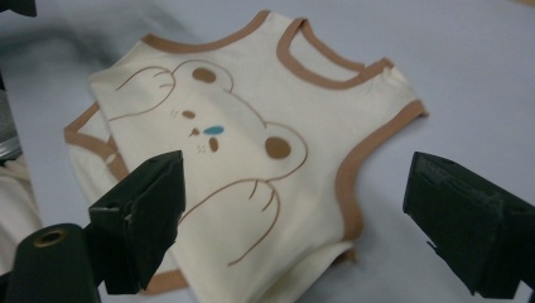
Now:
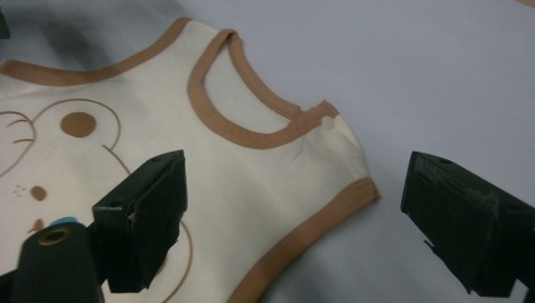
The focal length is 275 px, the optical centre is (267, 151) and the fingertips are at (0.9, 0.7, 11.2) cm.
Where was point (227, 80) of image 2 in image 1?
[306, 50]
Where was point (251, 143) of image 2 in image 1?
[333, 86]
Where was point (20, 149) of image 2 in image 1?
[167, 90]
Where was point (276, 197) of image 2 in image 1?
[358, 116]
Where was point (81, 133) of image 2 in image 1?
[207, 80]
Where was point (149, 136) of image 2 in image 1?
[256, 84]
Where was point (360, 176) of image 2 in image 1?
[413, 99]
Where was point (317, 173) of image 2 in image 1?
[384, 100]
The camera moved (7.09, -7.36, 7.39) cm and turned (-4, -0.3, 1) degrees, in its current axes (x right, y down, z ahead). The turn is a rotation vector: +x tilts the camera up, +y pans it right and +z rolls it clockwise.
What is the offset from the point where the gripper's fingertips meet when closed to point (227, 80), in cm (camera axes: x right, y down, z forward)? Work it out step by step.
Match in image 1: (306, 50)
Lens distortion: small
Corrected for the turn = (306, 50) rotated by (4, 0.3, -1) degrees = (307, 27)
Disparity in x = 307 - 227 = 80 px
Pixels from centre = 307 - 267 = 40 px
Depth = (focal length * move right - pixels from centre * move ahead) / disparity = (275 * 7.09 - 40 * 7.39) / 80 = (1949.75 - 295.6) / 80 = 1654.15 / 80 = 20.7 cm
Right of the camera = (x - centre x) * depth / focal length = (227 - 267) * 20.7 / 275 = -3.0 cm
Down from the camera = (y - centre y) * depth / focal length = (80 - 151) * 20.7 / 275 = -5.3 cm
From the fingertips = (right, down, depth) - fingertips = (-3.0, -5.3, 20.7) - (0.9, 0.7, 11.2) = (-3.9, -6.0, 9.5) cm
Would closing now pinch that exact spot? no
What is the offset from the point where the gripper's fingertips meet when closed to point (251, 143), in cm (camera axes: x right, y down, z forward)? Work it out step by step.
Match in image 1: (333, 86)
Lens distortion: small
Corrected for the turn = (333, 86) rotated by (4, 0.3, -1) degrees = (334, 64)
Disparity in x = 334 - 251 = 83 px
Pixels from centre = 334 - 267 = 67 px
Depth = (focal length * move right - pixels from centre * move ahead) / disparity = (275 * 7.09 - 67 * 7.39) / 83 = (1949.75 - 495.13) / 83 = 1454.62 / 83 = 17.5 cm
Right of the camera = (x - centre x) * depth / focal length = (251 - 267) * 17.5 / 275 = -1.0 cm
Down from the camera = (y - centre y) * depth / focal length = (143 - 151) * 17.5 / 275 = -0.5 cm
From the fingertips = (right, down, depth) - fingertips = (-1.0, -0.5, 17.5) - (0.9, 0.7, 11.2) = (-1.9, -1.2, 6.3) cm
Would closing now pinch that exact spot? no
